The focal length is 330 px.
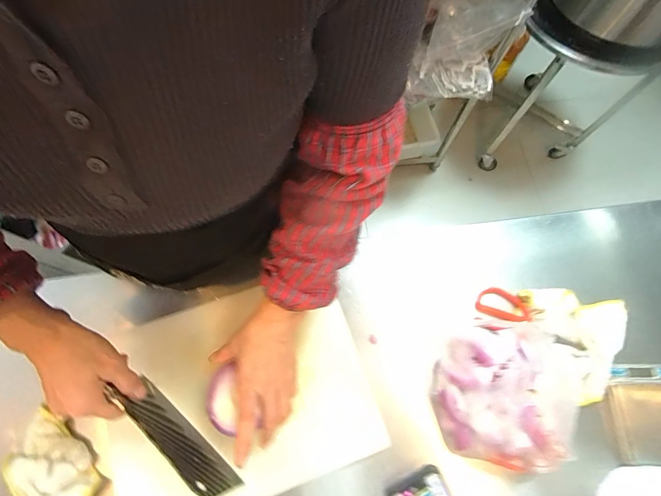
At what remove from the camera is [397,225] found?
164.9 centimetres

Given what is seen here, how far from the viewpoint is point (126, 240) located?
33.6cm

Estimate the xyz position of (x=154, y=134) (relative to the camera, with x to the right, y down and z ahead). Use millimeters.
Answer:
(-103, -66, 192)

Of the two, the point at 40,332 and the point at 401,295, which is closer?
the point at 40,332

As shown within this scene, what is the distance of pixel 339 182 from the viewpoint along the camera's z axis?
31.0 cm

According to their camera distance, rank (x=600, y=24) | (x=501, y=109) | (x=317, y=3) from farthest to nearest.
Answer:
(x=501, y=109)
(x=600, y=24)
(x=317, y=3)

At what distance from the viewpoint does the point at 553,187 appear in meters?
1.50

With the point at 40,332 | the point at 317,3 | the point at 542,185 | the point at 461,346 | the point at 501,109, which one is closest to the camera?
the point at 317,3

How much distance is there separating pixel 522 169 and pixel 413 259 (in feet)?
2.30

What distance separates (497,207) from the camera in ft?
5.08

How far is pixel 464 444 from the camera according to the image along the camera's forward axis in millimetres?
421

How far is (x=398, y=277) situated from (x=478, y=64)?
958mm

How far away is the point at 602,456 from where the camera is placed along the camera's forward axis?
1.527 feet

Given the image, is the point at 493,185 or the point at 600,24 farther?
the point at 493,185

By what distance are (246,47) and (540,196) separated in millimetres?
1712

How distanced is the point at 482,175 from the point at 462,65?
30.63 inches

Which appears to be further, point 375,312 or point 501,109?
point 501,109

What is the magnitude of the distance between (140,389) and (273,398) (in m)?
0.15

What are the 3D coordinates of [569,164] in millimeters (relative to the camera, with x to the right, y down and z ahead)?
(1080, -376, 1475)

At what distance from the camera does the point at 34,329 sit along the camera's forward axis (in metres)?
0.31

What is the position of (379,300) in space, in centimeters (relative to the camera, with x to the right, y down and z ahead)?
(24.0, 25.6, 158.6)

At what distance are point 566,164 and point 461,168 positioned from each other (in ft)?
1.47

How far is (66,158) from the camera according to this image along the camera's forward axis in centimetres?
18.9
